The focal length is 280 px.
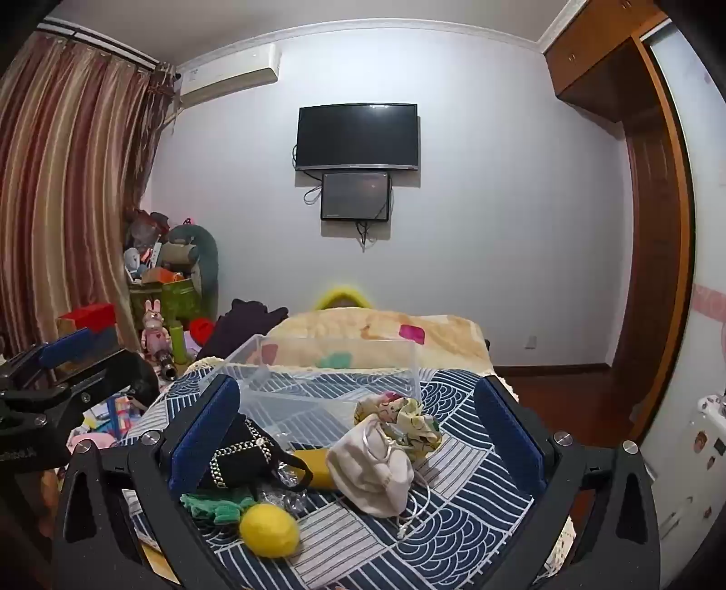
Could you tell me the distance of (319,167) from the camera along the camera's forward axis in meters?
1.51

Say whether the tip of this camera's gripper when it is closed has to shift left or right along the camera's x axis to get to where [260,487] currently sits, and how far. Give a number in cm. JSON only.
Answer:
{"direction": "left", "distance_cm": 8.4}

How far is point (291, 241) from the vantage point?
66.69 inches

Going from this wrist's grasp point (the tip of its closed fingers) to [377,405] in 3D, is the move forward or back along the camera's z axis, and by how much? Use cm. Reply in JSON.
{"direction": "forward", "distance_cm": 11.0}

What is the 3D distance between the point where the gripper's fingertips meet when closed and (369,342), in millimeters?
288

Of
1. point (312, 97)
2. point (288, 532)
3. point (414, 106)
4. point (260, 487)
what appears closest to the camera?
point (288, 532)

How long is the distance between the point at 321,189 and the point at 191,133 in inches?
48.76

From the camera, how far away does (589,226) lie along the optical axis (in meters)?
1.39

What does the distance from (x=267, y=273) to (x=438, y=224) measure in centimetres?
110.5

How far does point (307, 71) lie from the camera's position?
1419 millimetres

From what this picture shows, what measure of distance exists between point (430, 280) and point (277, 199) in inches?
42.38

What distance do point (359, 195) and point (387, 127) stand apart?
461 millimetres

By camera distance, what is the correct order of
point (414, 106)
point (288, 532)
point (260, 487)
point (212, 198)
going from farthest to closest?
point (212, 198) > point (414, 106) > point (260, 487) > point (288, 532)

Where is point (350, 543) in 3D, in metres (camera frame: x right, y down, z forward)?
(-0.003, 0.197, 0.165)

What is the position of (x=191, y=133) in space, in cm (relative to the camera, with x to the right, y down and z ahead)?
(-125.6, -129.4, 159.7)

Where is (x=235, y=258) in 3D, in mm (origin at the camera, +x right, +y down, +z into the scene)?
(-807, -292, 1765)

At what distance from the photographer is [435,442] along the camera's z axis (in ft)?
0.75

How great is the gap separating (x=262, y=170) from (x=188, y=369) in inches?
59.74

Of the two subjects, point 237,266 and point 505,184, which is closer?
point 505,184

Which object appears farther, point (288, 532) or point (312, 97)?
point (312, 97)

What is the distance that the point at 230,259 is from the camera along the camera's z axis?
1769mm

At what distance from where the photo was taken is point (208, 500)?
0.17m

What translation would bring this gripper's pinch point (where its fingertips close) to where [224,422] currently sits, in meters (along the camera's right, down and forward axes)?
(-0.052, 0.011, -0.035)

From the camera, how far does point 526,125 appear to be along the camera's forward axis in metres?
1.32

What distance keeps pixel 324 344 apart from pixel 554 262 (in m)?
1.76

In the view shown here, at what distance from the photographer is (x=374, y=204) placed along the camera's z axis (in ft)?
4.96
